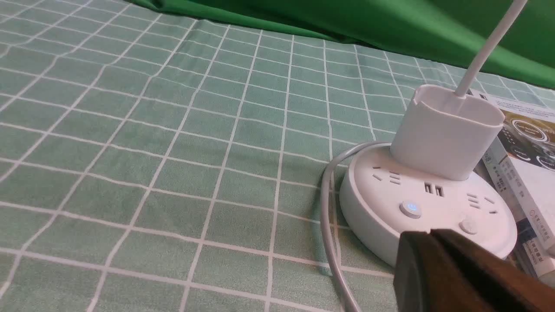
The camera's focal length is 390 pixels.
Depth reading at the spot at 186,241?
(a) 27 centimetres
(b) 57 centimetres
(a)
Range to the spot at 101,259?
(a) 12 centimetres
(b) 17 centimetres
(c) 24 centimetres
(c)
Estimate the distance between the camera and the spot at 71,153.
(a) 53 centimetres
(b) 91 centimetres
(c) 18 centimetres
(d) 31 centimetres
(d)
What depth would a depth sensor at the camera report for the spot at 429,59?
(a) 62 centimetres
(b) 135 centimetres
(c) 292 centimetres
(a)
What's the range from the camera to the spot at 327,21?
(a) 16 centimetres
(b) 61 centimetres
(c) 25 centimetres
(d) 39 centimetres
(b)
